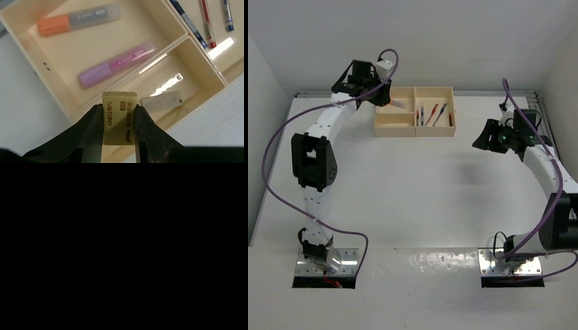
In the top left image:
The width of the purple marker @ (x=117, y=64) is 2.2 cm.
A ruler laid along the purple marker @ (x=117, y=64) would read about 11.5 cm.
From the viewpoint of this photo, the grey eraser @ (x=160, y=101) is 31.5 cm away.
The camera is separated from the orange marker @ (x=76, y=19) by 31.3 cm.
The purple marker @ (x=117, y=64) appears at a camera distance of 31.0 cm.
